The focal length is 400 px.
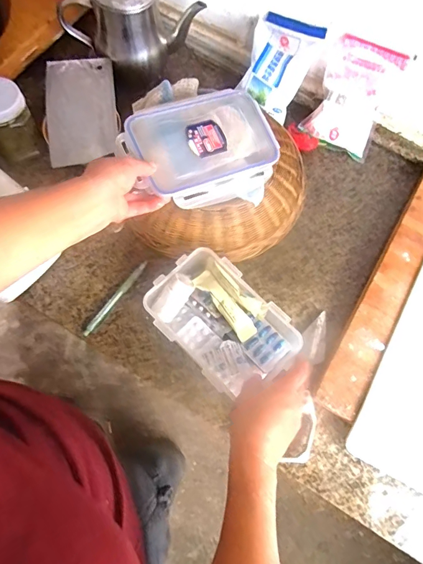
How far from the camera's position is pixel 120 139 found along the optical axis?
507 millimetres

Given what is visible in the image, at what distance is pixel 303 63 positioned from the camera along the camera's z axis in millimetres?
628

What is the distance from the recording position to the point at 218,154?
1.738 feet

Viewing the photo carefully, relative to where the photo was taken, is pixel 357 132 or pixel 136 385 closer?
pixel 357 132

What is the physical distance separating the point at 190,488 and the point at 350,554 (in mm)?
484

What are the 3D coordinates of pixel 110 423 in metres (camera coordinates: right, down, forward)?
(-0.310, 0.435, 1.215)

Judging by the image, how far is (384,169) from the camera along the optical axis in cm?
67.3

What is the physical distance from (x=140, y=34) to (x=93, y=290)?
0.404m

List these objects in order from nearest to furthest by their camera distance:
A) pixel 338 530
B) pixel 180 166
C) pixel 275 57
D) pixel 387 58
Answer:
pixel 180 166 < pixel 387 58 < pixel 275 57 < pixel 338 530

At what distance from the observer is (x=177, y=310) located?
53.9cm

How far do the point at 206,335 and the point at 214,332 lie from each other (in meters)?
0.011

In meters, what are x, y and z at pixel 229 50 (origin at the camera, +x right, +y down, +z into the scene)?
(0.033, -0.412, 0.706)

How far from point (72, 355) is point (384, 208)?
1.027 meters

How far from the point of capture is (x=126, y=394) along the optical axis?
4.077 ft

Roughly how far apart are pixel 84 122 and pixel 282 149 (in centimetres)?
29.8

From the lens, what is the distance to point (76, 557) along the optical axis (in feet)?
0.546

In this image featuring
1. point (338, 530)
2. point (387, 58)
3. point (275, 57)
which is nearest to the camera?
point (387, 58)

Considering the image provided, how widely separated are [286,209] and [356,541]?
3.439ft

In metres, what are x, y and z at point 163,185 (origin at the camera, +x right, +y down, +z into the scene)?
(-0.061, -0.124, 0.508)

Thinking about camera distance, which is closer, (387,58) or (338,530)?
(387,58)

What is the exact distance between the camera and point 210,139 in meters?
0.531

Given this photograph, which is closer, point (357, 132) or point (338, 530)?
point (357, 132)

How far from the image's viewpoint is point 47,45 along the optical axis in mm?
679
